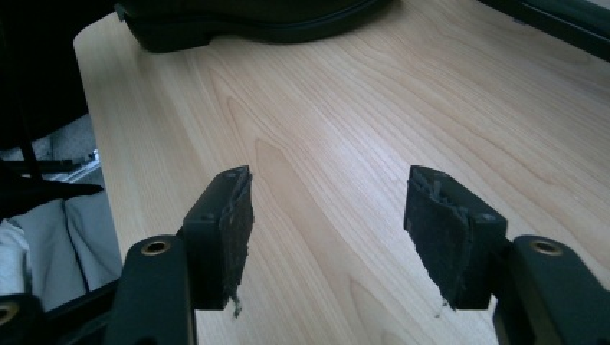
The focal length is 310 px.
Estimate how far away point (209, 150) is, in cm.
25.4
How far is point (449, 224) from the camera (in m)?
0.076
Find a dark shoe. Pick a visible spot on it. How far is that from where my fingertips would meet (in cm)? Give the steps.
Where the fingertips would meet: at (328, 190), depth ≈ 11.2 cm
Dark shoe: at (171, 25), depth ≈ 30.6 cm
Ahead = object depth − fingertip depth = 30.6 − 11.2 = 19.4 cm
Right of the fingertips ≈ -13.9 cm
Down from the fingertips ≈ -15.2 cm
Straight-line distance = √(ahead² + right² + down²) = √(19.4² + (-13.9)² + (-15.2)²) = 28.3 cm
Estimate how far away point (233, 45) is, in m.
0.316
